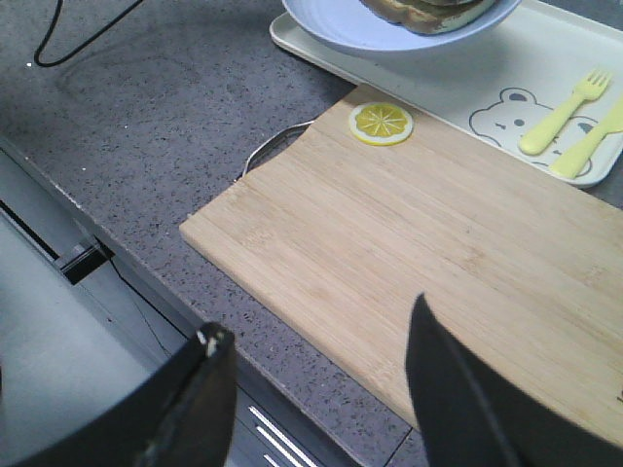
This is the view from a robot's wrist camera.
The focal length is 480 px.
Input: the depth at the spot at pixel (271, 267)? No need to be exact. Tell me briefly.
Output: 35 cm or so.
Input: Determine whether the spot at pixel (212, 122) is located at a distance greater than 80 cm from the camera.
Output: No
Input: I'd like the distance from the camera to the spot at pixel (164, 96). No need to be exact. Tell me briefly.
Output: Depth: 49 cm.
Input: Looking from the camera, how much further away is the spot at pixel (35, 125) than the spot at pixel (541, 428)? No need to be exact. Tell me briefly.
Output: Depth difference is 39 cm.
